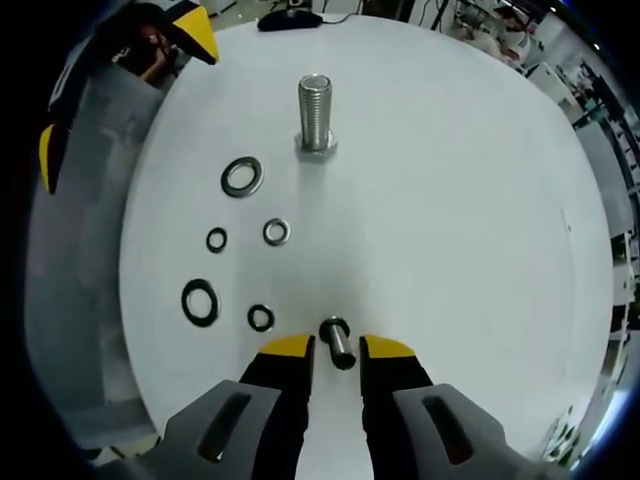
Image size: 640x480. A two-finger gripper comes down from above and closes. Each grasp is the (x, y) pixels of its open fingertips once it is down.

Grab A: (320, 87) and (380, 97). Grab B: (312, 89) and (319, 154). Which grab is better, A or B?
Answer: B

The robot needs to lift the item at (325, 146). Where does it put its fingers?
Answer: [[269, 122], [360, 118]]

